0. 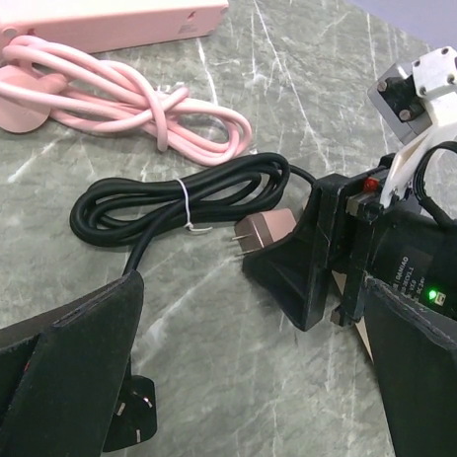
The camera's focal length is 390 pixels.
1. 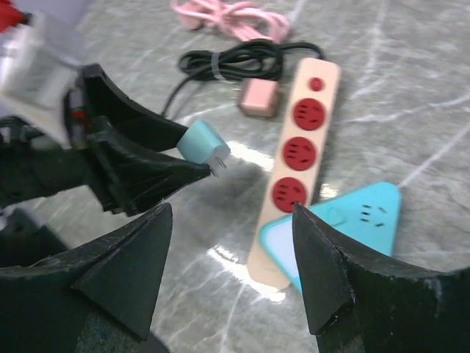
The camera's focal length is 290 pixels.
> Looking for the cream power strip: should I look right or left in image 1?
Right
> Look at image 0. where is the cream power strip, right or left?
Left
